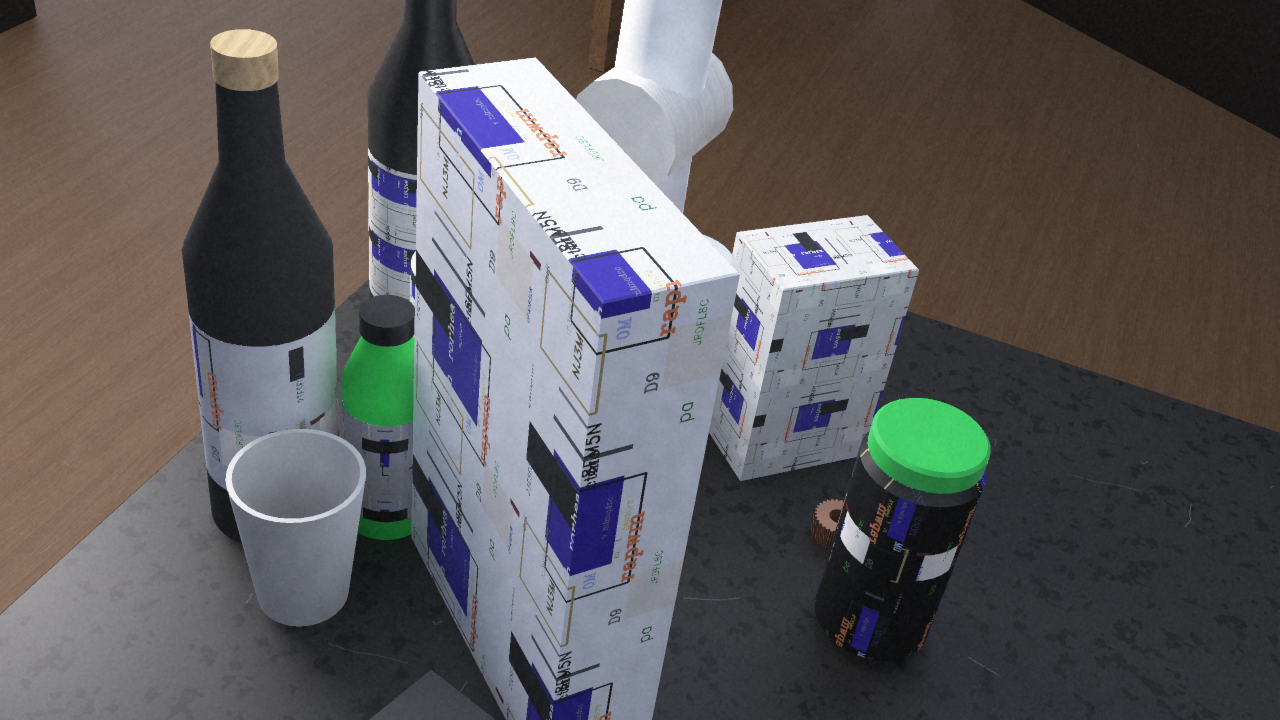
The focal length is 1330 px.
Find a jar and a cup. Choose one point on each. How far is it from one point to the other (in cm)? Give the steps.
Jar: at (901, 527), depth: about 69.7 cm
Cup: at (298, 549), depth: about 69.0 cm
Difference in the image plane: about 31.4 cm
Depth difference = 69.7 - 69.0 = 0.7 cm
Straight-line distance = sqrt(difference in the image plane^2 + depth difference^2) = sqrt(31.4^2 + 0.7^2) = 31.4 cm
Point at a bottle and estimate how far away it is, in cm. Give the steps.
Position in the image: (382, 413)
Opposite edges: (342, 416), (412, 417)
Size in the image = sqrt((412 - 342)^2 + (417 - 416)^2) = 70 px
Actual size: about 4.0 cm
Distance = focal length * actual size / size in the image = 1330 * 4.0 / 70 = 76.0 cm
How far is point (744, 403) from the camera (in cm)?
84.9
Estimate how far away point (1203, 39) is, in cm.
292.4
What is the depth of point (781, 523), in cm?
84.7
